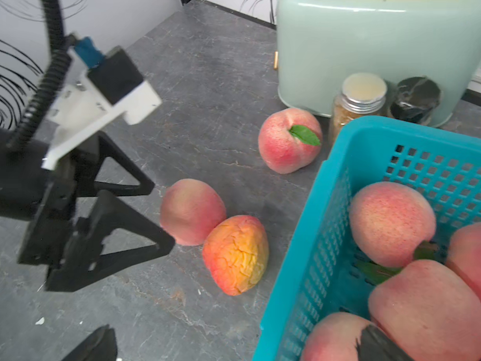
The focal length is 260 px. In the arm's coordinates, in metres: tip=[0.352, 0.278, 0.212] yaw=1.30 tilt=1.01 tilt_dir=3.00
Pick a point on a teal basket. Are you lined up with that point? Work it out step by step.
Teal basket: at (479, 179)
Going straight down, the gripper lands at: (267, 320)
Gap right in the image ≈ 0.188 m
Gap up in the image ≈ 0.102 m
Image right, in the arm's axes = (cos(yaw), sin(yaw)) = (cos(1.30), sin(1.30)) = (0.267, 0.964)
Image up, in the arm's axes = (-sin(yaw), cos(yaw)) = (-0.964, 0.267)
Move = gap right × image right + gap up × image up = 0.188 × (0.267, 0.964) + 0.102 × (-0.964, 0.267) = (-0.048, 0.208) m
Target = tip + move = (0.352, 0.278) + (-0.048, 0.208) = (0.304, 0.486) m
Distance to move = √((-0.048)² + 0.208²) = 0.213 m
Lined up (within 0.02 m)? 0.213 ≥ 0.02, so no
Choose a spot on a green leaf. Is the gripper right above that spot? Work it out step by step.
Green leaf: at (303, 134)
Going straight down, the gripper lands at: (267, 320)
Gap right in the image ≈ 0.046 m
Gap up in the image ≈ 0.177 m
Image right, in the arm's axes = (cos(yaw), sin(yaw)) = (cos(1.30), sin(1.30)) = (0.267, 0.964)
Image up, in the arm's axes = (-sin(yaw), cos(yaw)) = (-0.964, 0.267)
Move = gap right × image right + gap up × image up = 0.046 × (0.267, 0.964) + 0.177 × (-0.964, 0.267) = (-0.158, 0.092) m
Target = tip + move = (0.352, 0.278) + (-0.158, 0.092) = (0.194, 0.370) m
Distance to move = √((-0.158)² + 0.092²) = 0.183 m
Lined up (within 0.02 m)? 0.183 ≥ 0.02, so no
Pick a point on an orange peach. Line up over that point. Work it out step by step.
Orange peach: at (235, 248)
Going straight down, the gripper lands at: (267, 320)
Gap right in the image ≈ -0.032 m
Gap up in the image ≈ 0.056 m
Image right, in the arm's axes = (cos(yaw), sin(yaw)) = (cos(1.30), sin(1.30)) = (0.267, 0.964)
Image up, in the arm's axes = (-sin(yaw), cos(yaw)) = (-0.964, 0.267)
Move = gap right × image right + gap up × image up = -0.032 × (0.267, 0.964) + 0.056 × (-0.964, 0.267) = (-0.063, -0.016) m
Target = tip + move = (0.352, 0.278) + (-0.063, -0.016) = (0.289, 0.262) m
Distance to move = √((-0.063)² + (-0.016)²) = 0.065 m
Lined up to begin with (within 0.02 m)? 0.065 ≥ 0.02, so no
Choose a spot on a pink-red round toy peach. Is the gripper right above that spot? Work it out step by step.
Pink-red round toy peach: at (392, 219)
Going straight down, the gripper lands at: (267, 320)
Gap right in the image ≈ 0.109 m
Gap up in the image ≈ 0.072 m
Image right, in the arm's axes = (cos(yaw), sin(yaw)) = (cos(1.30), sin(1.30)) = (0.267, 0.964)
Image up, in the arm's axes = (-sin(yaw), cos(yaw)) = (-0.964, 0.267)
Move = gap right × image right + gap up × image up = 0.109 × (0.267, 0.964) + 0.072 × (-0.964, 0.267) = (-0.040, 0.124) m
Target = tip + move = (0.352, 0.278) + (-0.040, 0.124) = (0.312, 0.402) m
Distance to move = √((-0.040)² + 0.124²) = 0.130 m
Lined up (within 0.02 m)? 0.130 ≥ 0.02, so no
